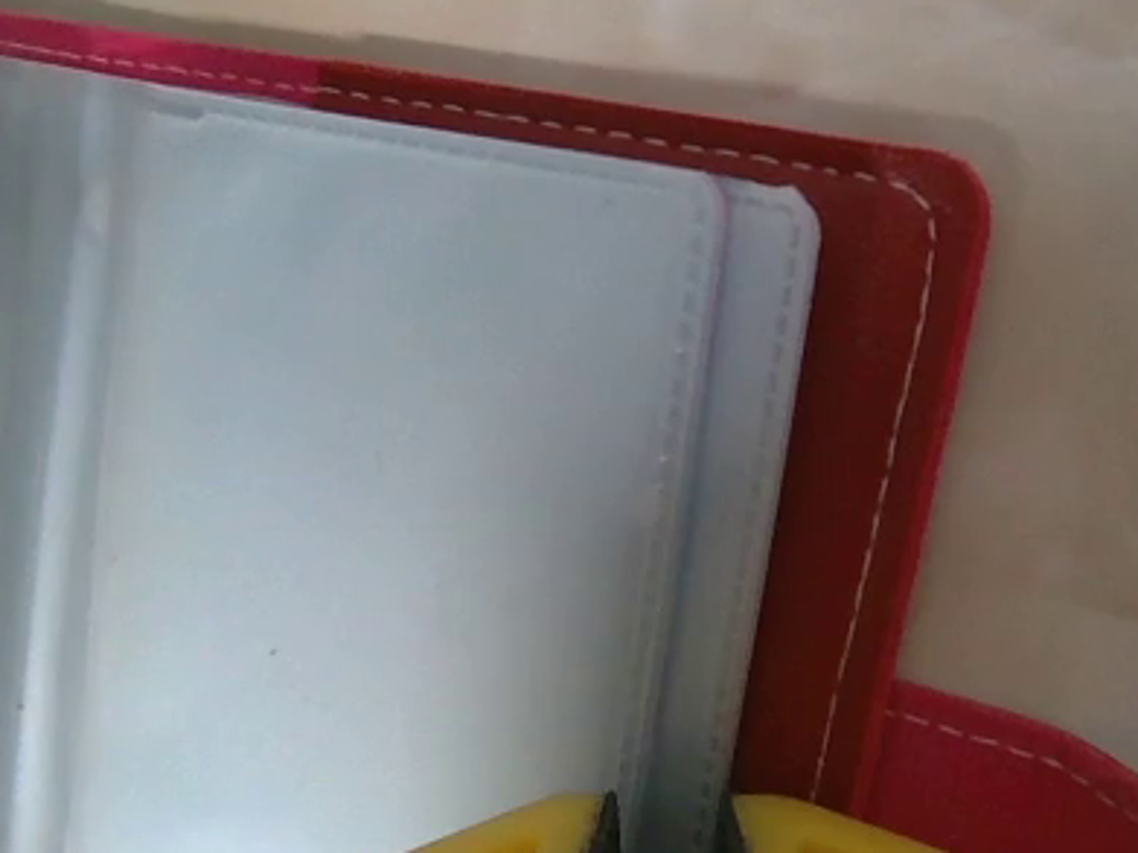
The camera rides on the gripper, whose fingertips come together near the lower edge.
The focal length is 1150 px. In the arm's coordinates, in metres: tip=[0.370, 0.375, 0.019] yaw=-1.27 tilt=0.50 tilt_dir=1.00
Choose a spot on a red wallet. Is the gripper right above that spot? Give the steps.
Red wallet: at (976, 781)
Where the gripper would land: (675, 845)
Error right in the image ≈ 0.024 m
Error up in the image ≈ 0.006 m
Image right, in the arm's axes = (cos(yaw), sin(yaw)) = (cos(-1.27), sin(-1.27)) = (0.296, -0.955)
Image up, in the arm's axes = (-sin(yaw), cos(yaw)) = (0.955, 0.296)
Move = error right × image right + error up × image up = 0.024 × (0.296, -0.955) + 0.006 × (0.955, 0.296) = (0.013, -0.021) m
Target = tip + move = (0.370, 0.375) + (0.013, -0.021) = (0.383, 0.354) m
Length of the move = √(0.013² + (-0.021)²) = 0.025 m
Lined up (within 0.02 m)? 0.025 ≥ 0.02, so no
